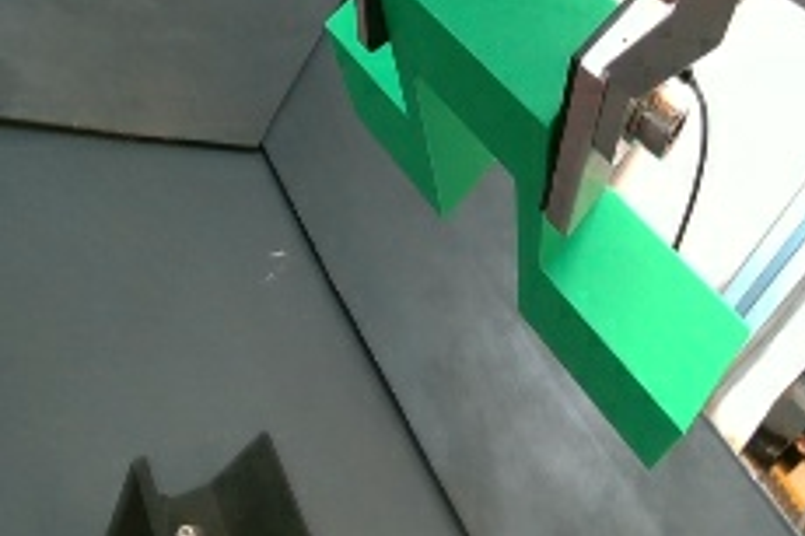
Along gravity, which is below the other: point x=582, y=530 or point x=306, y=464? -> Of point x=582, y=530 and point x=306, y=464, point x=306, y=464 is lower.
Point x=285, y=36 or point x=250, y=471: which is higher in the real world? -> The one that's higher is point x=285, y=36.
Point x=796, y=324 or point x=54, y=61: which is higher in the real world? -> Of point x=796, y=324 and point x=54, y=61, point x=796, y=324 is higher.
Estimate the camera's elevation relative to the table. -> The camera is 31.3 centimetres above the table.
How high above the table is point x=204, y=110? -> Point x=204, y=110 is 2.4 centimetres above the table.
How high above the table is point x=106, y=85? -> Point x=106, y=85 is 3.0 centimetres above the table.
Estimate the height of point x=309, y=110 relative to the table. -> Measured up from the table, point x=309, y=110 is at 4.8 centimetres.
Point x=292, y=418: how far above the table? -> Measured up from the table, point x=292, y=418 is at 0.0 centimetres.
